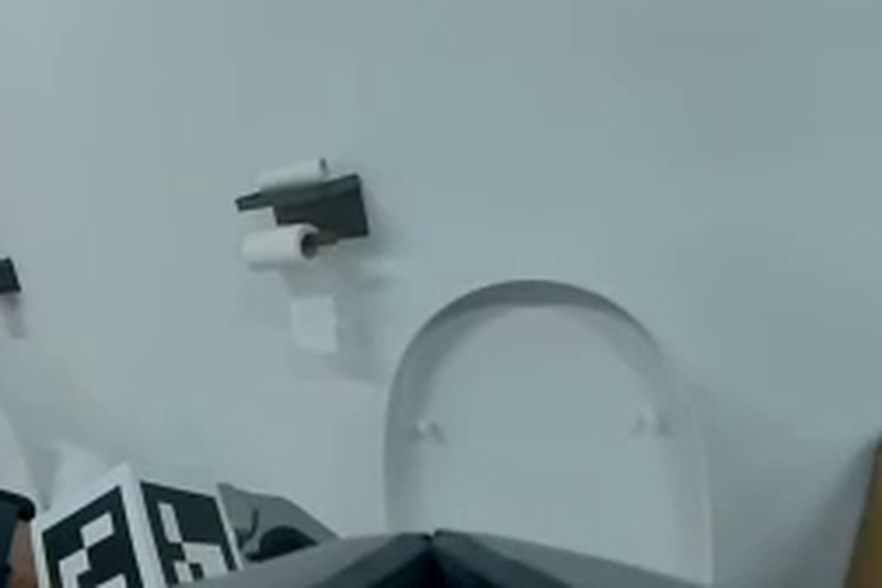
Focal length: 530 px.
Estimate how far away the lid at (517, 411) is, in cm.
58.2
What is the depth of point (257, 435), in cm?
101.6
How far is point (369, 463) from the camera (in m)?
0.927
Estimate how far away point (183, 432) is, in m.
1.109
